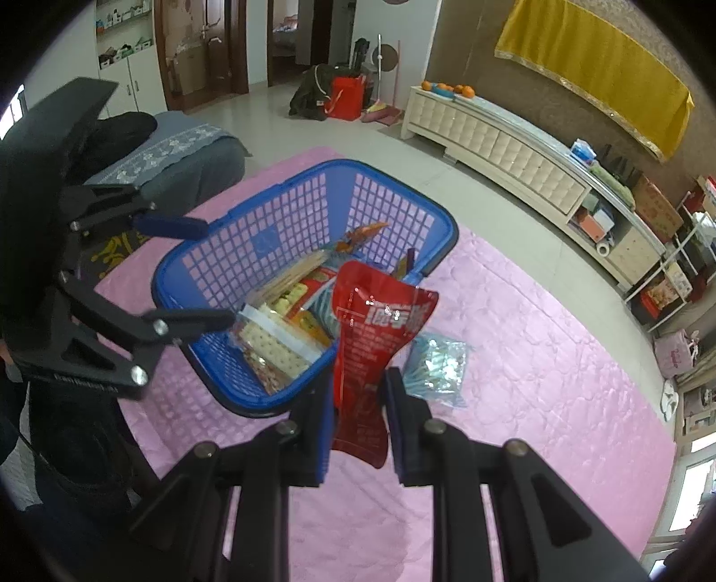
Depth-wise, of the red pouch at pixel x=376, y=340 and the spot at pixel x=405, y=404, the nearer is the spot at pixel x=405, y=404.
The z-distance from the camera to the spot at pixel x=353, y=433 is 10.5cm.
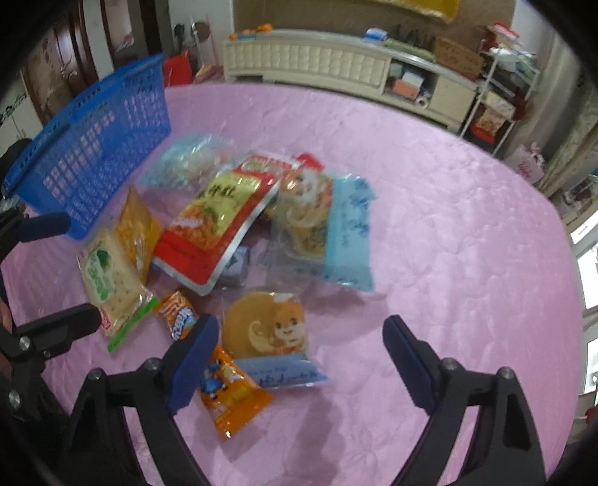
Depth-wise, of the light-blue packet at pixel x=336, y=232 and the spot at pixel x=420, y=71, the nearer is the light-blue packet at pixel x=336, y=232.
The z-distance from the camera to the spot at pixel x=353, y=201 is 17.5cm.
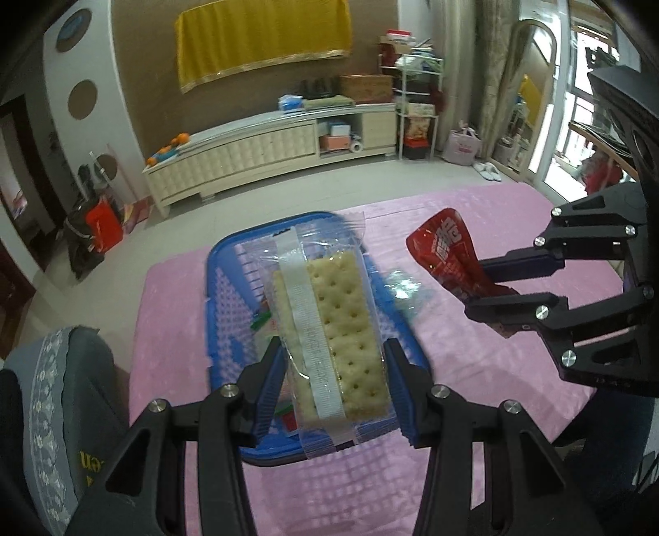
Depth-wise, of the long cream cabinet at pixel x=264, y=153 and the blue basket at pixel x=231, y=264, the nearer is the blue basket.
The z-distance from the camera to the pink quilted cloth at pixel x=474, y=371 is 29.2cm.
